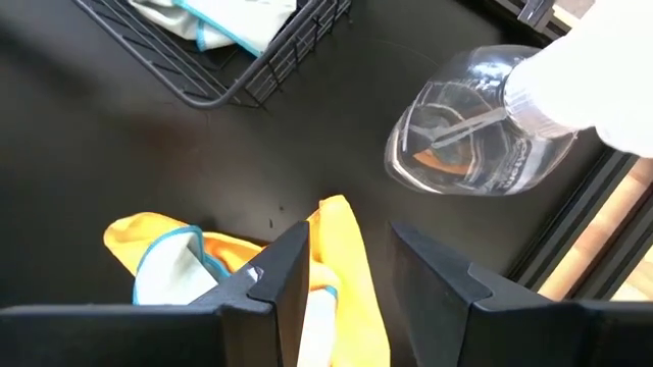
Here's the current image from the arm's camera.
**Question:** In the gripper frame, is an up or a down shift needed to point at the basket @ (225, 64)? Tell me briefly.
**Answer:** It's up.

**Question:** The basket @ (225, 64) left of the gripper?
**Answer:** Yes.

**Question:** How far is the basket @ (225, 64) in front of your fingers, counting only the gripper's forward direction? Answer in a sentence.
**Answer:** For the fingertips to be even with the basket @ (225, 64), the arm must advance 26.4 cm.

